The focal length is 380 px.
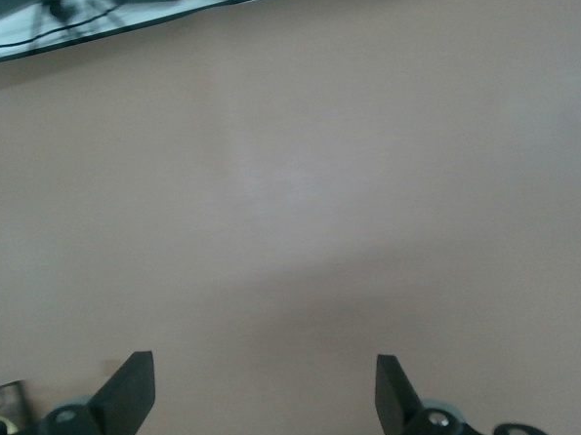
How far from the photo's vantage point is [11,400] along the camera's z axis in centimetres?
53.0

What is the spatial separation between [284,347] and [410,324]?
180 mm

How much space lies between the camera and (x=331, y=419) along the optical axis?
524mm

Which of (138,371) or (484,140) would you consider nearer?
(138,371)

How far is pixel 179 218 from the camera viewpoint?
0.532 metres

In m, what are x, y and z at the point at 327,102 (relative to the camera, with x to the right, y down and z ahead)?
(0.052, -0.160, 0.531)

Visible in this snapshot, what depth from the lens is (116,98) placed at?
1.757ft

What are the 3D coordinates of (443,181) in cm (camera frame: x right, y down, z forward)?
(21.4, -5.0, 52.6)

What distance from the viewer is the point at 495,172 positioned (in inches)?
20.67

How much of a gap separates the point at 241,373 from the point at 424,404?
10.24 inches

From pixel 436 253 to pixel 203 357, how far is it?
1.178ft

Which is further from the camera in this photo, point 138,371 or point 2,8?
point 2,8

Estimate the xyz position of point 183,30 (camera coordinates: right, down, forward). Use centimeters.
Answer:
(-15.1, -26.4, 53.6)

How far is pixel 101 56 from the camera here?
1.761ft

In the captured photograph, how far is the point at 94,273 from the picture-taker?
1.746ft

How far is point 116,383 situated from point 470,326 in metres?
0.514

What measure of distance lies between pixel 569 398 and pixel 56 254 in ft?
2.467

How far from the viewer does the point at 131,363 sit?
0.133 metres

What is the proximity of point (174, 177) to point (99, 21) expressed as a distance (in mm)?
233

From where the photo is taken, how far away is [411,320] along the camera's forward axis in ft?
1.719
